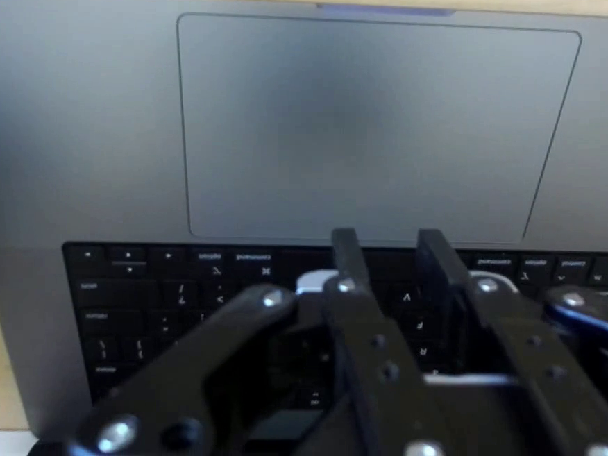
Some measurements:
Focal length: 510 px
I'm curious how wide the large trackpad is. 9.9 cm or so.
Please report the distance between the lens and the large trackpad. Close to 21.8 cm.
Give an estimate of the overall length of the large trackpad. Approximately 15.9 cm.
